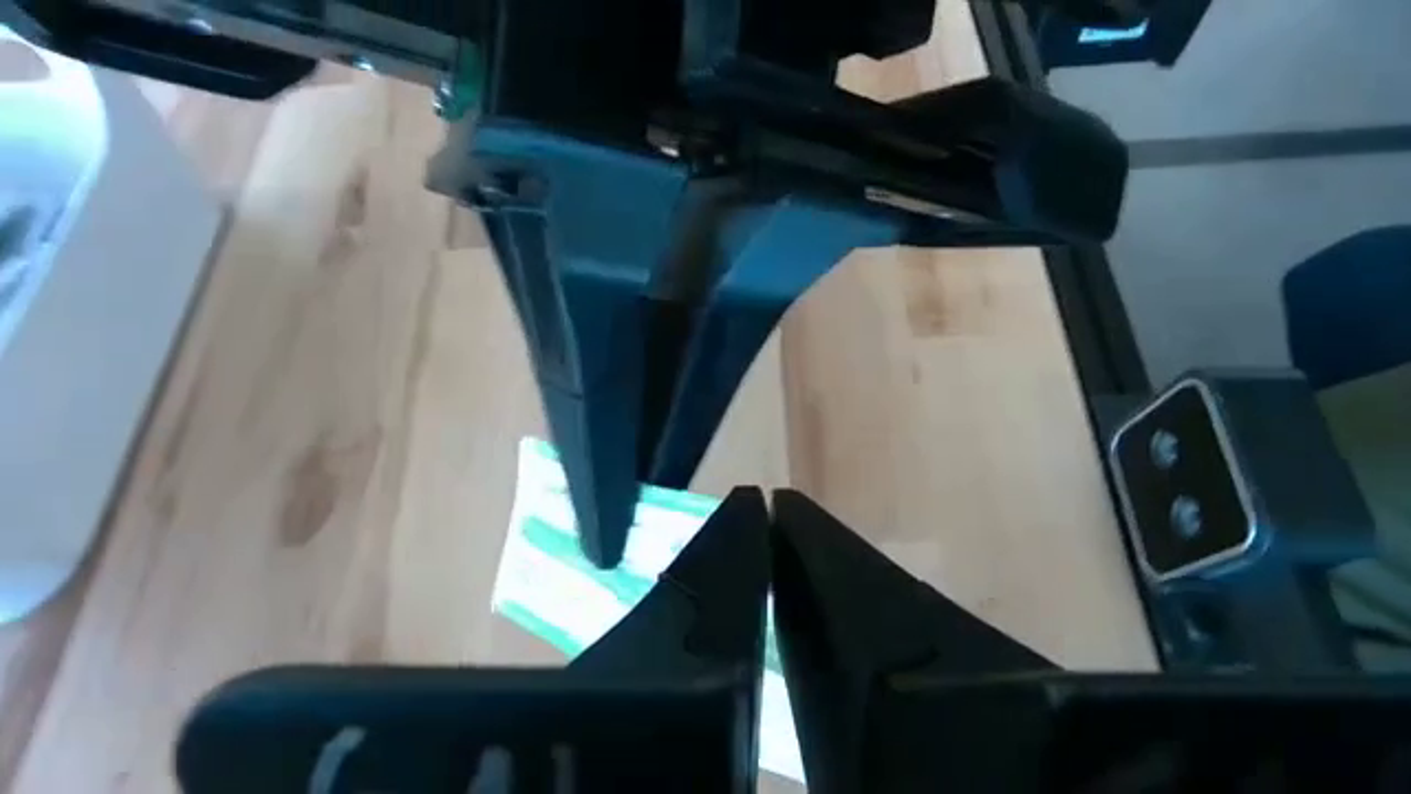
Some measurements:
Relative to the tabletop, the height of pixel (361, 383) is 0.0in.
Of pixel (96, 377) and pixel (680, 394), pixel (680, 394) is higher.
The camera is 8.2in above the tabletop.
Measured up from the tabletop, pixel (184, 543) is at 0.0in.
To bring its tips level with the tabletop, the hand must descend 4.0in.
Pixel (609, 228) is 4.9in above the tabletop.
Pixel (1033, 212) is 4.0in above the tabletop.
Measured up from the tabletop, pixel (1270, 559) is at 1.8in.
